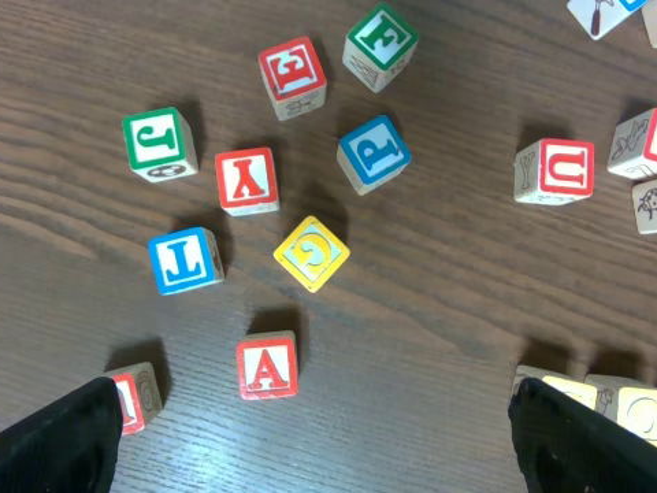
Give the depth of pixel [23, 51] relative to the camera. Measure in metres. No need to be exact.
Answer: Pixel [23, 51] sits 0.26 m from the camera.
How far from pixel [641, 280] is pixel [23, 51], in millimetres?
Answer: Measured in 3D, the distance from pixel [23, 51] to pixel [641, 280] is 401 mm.
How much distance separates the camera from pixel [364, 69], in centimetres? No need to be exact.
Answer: From where the picture was taken, pixel [364, 69] is about 26 cm away.
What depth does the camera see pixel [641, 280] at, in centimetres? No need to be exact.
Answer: From the lens, pixel [641, 280] is about 27 cm away.
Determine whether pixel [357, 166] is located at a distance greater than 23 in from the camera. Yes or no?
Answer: No.
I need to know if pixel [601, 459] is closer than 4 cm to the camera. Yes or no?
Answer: No.
